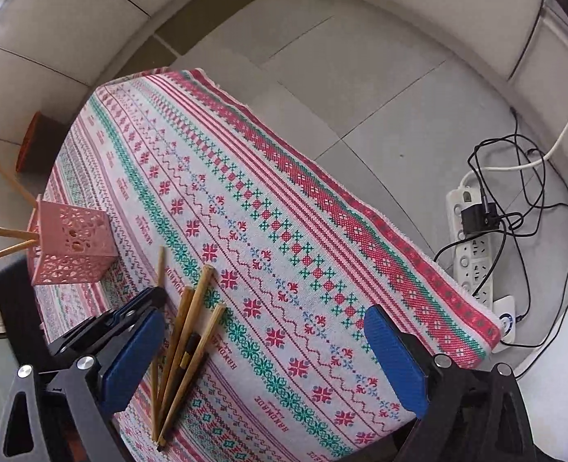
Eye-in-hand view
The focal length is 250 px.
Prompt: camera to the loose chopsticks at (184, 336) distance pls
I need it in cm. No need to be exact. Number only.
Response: 20

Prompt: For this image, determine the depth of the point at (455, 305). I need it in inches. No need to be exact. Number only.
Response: 6

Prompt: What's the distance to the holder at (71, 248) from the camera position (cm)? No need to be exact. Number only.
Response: 19

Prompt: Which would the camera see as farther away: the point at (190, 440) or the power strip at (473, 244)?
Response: power strip at (473, 244)

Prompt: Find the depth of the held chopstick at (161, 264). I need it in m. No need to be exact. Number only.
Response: 0.22

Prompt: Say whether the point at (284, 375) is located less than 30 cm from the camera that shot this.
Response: Yes

